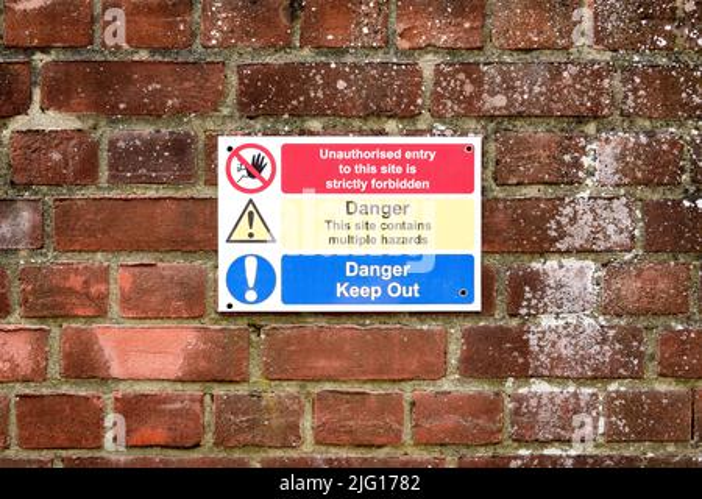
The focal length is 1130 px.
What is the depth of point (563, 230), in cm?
130.9
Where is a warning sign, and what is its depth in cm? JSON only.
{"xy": [350, 222], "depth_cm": 130.5}
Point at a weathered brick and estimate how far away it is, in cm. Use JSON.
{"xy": [155, 353], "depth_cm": 131.0}
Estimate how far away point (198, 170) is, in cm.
130.7
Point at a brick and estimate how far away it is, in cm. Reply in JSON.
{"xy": [551, 460], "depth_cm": 132.1}
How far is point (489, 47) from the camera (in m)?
1.31
